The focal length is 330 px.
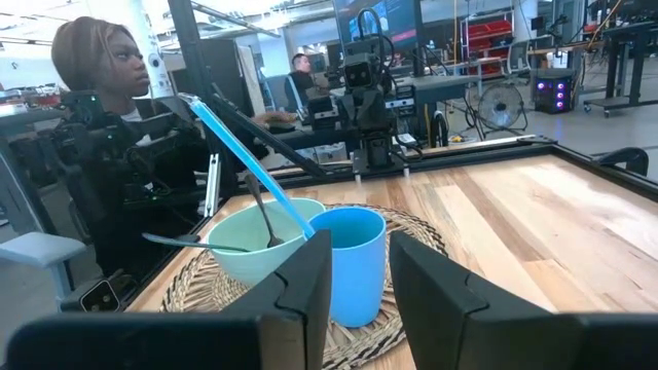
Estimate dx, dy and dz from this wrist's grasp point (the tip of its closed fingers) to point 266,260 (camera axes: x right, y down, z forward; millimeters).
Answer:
(-77, 58, 237)

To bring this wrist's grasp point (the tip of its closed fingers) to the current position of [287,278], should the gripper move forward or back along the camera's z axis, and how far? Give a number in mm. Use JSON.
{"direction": "back", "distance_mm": 37}

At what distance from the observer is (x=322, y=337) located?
3.23 inches

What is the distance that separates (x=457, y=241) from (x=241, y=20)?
4727 millimetres

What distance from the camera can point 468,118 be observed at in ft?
12.613

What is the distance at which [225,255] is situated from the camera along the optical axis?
349 mm

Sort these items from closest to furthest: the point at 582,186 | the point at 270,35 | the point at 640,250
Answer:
the point at 640,250 → the point at 582,186 → the point at 270,35

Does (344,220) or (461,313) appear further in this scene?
(344,220)

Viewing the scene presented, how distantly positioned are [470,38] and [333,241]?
5.167 metres

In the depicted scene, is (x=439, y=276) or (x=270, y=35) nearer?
(x=439, y=276)

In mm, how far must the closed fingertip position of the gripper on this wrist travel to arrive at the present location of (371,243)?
173

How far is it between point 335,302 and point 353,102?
0.352 m

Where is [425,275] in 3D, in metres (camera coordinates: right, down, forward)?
(0.022, 0.020, 0.076)

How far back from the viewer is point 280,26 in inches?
172.86

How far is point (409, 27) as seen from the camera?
0.989 metres

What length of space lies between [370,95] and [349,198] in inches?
8.14

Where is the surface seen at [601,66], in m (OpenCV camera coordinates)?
(3.535, -1.576, 4.293)

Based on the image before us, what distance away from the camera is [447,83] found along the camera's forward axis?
113.0 cm

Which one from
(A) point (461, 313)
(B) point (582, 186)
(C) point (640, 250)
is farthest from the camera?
(B) point (582, 186)

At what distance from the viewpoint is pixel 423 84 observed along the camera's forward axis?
1.127 metres

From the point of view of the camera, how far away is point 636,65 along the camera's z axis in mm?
3652

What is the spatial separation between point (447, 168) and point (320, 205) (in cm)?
40.6

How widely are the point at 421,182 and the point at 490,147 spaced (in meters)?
0.225

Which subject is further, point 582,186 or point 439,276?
point 582,186

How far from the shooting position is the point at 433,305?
7.2 cm

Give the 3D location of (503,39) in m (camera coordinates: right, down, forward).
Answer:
(2.398, -2.051, 4.587)

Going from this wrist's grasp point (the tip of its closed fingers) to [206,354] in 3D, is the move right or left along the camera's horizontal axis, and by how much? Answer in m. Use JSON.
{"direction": "left", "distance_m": 0.024}
